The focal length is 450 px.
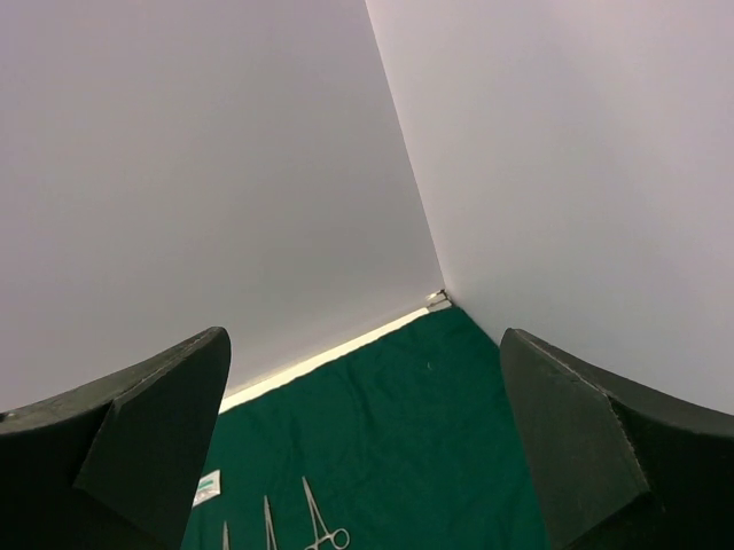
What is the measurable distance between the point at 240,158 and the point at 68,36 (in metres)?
0.287

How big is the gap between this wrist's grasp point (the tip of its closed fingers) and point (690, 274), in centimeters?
32.3

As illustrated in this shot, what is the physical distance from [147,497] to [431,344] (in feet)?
2.621

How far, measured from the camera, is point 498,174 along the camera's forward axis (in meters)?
0.565

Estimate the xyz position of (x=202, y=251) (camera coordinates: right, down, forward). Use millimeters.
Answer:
(-298, -40, 829)

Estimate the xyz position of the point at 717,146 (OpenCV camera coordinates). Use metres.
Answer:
(0.224, -0.081, 0.283)

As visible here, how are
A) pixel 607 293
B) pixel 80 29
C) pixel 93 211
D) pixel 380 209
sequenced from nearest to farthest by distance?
1. pixel 607 293
2. pixel 80 29
3. pixel 93 211
4. pixel 380 209

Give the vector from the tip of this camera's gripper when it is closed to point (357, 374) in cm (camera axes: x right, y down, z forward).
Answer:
(-1.1, 17.5, 71.8)

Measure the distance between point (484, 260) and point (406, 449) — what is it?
1.061ft

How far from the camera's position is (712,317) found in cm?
34.3

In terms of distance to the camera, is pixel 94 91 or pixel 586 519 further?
pixel 94 91

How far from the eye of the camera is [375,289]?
0.969 meters

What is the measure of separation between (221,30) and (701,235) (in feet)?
2.221

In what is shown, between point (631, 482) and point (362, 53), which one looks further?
point (362, 53)

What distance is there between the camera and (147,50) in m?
0.669

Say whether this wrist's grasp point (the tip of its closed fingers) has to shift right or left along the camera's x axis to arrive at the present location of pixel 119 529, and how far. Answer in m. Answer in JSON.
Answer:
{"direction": "left", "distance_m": 0.044}

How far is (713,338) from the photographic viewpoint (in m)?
0.351

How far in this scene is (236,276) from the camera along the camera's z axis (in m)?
0.870

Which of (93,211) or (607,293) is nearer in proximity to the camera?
(607,293)

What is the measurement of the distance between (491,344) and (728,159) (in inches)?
22.80

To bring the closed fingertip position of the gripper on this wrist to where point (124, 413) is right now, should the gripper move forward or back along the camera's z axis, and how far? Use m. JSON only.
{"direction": "back", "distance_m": 0.062}

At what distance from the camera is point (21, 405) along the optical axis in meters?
0.872

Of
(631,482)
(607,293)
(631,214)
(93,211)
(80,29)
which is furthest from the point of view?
(93,211)

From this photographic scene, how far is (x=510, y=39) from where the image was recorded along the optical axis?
43.2cm

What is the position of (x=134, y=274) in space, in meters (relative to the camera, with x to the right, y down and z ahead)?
(-0.416, 0.002, 0.813)

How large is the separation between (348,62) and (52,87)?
1.473ft

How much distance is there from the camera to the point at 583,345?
547 millimetres
